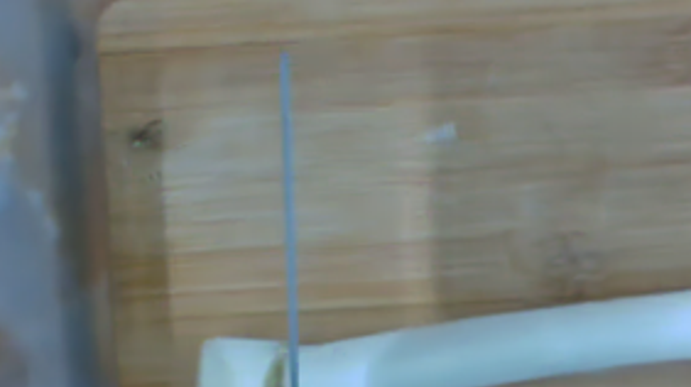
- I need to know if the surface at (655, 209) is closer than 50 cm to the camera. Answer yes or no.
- yes
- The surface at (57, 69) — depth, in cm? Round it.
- Maybe 35 cm.
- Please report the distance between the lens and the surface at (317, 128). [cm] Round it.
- Maybe 33 cm.
